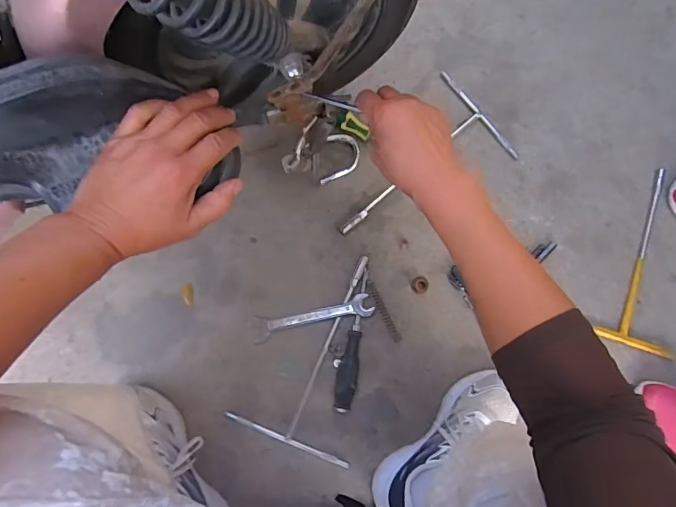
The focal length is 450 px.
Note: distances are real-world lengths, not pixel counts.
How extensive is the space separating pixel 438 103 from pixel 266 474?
0.611 m

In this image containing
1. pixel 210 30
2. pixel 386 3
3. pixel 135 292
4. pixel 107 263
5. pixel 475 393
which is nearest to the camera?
pixel 210 30

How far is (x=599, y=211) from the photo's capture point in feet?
2.244

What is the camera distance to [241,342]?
0.668 metres

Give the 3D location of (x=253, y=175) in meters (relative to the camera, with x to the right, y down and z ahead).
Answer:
(-0.128, -0.120, 0.691)

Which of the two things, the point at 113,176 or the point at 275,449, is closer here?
the point at 113,176

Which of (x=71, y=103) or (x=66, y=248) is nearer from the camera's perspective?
(x=66, y=248)

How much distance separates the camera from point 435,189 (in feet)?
1.269

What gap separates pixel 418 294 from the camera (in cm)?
67.4

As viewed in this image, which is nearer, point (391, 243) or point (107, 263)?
point (107, 263)

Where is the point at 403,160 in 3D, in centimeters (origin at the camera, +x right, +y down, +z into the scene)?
(5.9, -8.4, 39.6)

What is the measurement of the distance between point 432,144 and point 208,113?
18.9 centimetres

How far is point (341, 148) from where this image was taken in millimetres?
680

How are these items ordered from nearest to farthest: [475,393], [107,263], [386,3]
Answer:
[107,263] < [386,3] < [475,393]

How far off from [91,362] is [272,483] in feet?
1.032

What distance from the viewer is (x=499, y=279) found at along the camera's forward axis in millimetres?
357

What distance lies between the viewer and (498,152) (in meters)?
0.686

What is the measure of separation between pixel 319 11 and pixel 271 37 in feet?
0.367

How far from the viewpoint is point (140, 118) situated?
1.154 feet

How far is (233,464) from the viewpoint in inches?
25.31

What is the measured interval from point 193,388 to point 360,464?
0.872ft

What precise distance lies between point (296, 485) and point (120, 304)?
0.367 metres

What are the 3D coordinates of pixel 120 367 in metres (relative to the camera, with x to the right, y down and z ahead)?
(-0.313, 0.166, 0.659)
